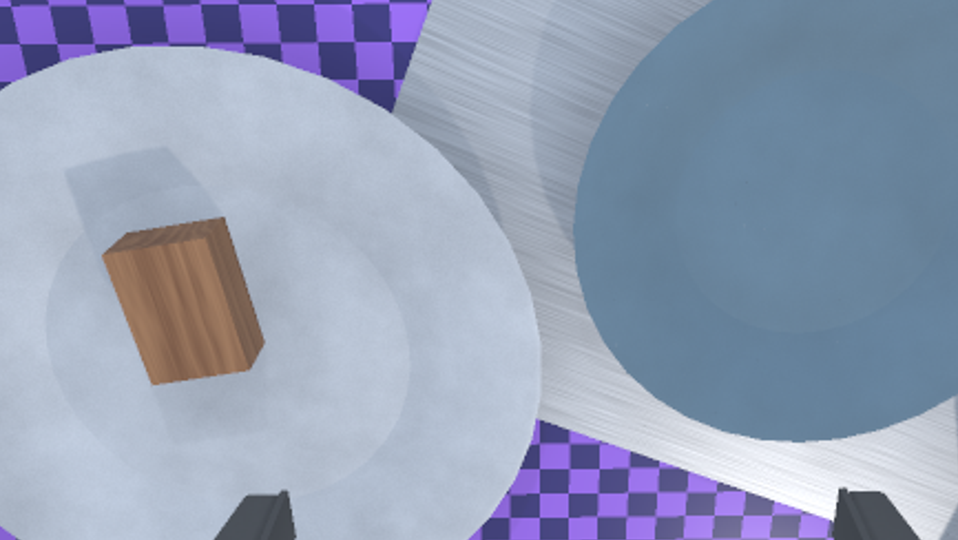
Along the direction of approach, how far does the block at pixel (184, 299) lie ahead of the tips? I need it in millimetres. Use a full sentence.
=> Ignoring sideways offset, the block at pixel (184, 299) is ahead of the fingertips along the gripper's pointing direction by 192 millimetres.
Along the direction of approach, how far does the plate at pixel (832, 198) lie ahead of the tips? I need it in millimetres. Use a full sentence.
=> Ignoring sideways offset, the plate at pixel (832, 198) is ahead of the fingertips along the gripper's pointing direction by 226 millimetres.
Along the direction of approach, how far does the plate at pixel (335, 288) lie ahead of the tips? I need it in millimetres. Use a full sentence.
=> Ignoring sideways offset, the plate at pixel (335, 288) is ahead of the fingertips along the gripper's pointing direction by 217 millimetres.
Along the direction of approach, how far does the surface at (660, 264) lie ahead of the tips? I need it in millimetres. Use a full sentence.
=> Ignoring sideways offset, the surface at (660, 264) is ahead of the fingertips along the gripper's pointing direction by 219 millimetres.
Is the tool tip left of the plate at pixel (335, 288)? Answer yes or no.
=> No.
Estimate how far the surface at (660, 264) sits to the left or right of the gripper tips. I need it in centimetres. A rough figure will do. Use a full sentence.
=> For the fingers to line up with the surface at (660, 264), the hand should shift 4 centimetres right.
